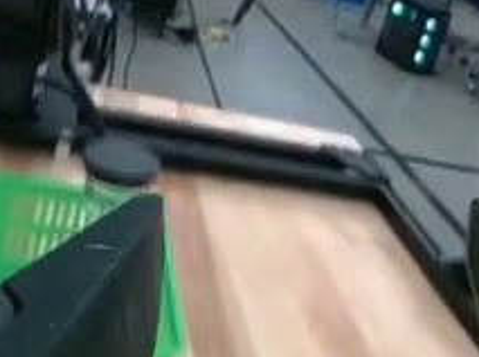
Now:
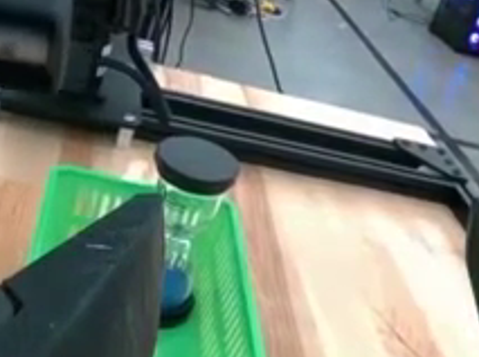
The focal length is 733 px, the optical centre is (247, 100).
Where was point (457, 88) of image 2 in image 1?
[403, 105]
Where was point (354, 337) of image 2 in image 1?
[278, 321]
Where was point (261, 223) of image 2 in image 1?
[193, 223]
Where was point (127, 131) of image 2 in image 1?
[64, 145]
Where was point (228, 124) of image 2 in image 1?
[160, 135]
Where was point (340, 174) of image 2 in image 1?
[270, 178]
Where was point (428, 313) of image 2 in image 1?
[350, 298]
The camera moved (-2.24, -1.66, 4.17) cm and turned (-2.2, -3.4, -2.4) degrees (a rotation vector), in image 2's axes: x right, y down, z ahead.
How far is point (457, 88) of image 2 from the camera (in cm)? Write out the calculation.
In image 1: (403, 105)
Lens distortion: small
With the camera's turn undone = (403, 105) rotated by (2.2, 3.4, 2.4) degrees = (449, 84)
Shift in x = 449 - 457 = -8 px, too small to triangulate
Depth ≈ 400.6 cm
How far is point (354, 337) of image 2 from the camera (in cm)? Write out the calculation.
In image 1: (278, 321)
Lens distortion: small
With the camera's turn undone = (278, 321) rotated by (2.2, 3.4, 2.4) degrees = (313, 293)
Shift in y = 293 - 337 = -44 px
Pixels from centre = 293 - 100 = 193 px
Depth = (focal length × move down - pixels from centre × move ahead) / shift = (733 × (-1.66) - 193 × 4.17) / (-44) = (-1216.78 - 804.81) / (-44) = -2021.59 / (-44) = 45.9 cm
